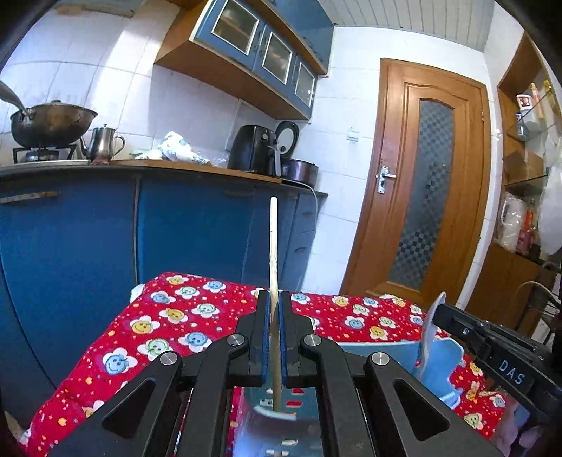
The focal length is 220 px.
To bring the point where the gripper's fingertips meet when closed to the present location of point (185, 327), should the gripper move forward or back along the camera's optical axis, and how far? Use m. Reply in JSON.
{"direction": "forward", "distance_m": 0.126}

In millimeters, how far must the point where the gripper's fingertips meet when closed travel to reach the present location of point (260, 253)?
863

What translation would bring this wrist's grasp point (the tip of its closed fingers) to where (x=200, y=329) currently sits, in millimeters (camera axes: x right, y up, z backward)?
(-101, -84, -131)

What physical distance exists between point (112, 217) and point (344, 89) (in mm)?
1633

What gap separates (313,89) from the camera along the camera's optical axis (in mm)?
1334

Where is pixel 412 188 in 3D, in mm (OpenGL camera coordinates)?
(857, 326, -1147)

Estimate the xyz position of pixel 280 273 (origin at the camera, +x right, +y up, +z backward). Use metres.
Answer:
(0.023, -0.190, -1.244)

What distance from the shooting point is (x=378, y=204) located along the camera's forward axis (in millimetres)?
1266

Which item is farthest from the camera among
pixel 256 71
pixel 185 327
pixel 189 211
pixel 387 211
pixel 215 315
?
pixel 387 211

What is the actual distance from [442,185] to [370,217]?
1.815ft

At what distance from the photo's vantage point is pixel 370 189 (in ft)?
4.226

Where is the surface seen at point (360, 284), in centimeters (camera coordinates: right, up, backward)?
(57.9, -30.2, -138.6)

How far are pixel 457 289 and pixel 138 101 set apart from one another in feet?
6.868

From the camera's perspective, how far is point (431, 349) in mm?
146

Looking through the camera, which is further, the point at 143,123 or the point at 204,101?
the point at 204,101

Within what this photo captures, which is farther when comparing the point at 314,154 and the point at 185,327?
the point at 314,154

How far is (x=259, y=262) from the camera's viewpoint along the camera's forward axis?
1004 millimetres

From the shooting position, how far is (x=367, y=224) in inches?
52.14

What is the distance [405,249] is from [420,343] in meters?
1.300

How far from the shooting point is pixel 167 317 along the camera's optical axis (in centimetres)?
26.1

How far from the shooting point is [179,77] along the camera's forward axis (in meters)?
0.792

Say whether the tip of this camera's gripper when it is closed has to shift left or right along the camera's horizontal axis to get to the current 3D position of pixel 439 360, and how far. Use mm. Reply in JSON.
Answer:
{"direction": "right", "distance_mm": 158}

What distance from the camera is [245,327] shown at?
9.0cm

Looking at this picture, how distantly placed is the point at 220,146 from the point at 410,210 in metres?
1.249

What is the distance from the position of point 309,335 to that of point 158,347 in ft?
0.699

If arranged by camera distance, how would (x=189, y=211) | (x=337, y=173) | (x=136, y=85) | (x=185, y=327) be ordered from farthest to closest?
1. (x=337, y=173)
2. (x=136, y=85)
3. (x=189, y=211)
4. (x=185, y=327)

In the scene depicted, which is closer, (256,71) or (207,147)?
(256,71)
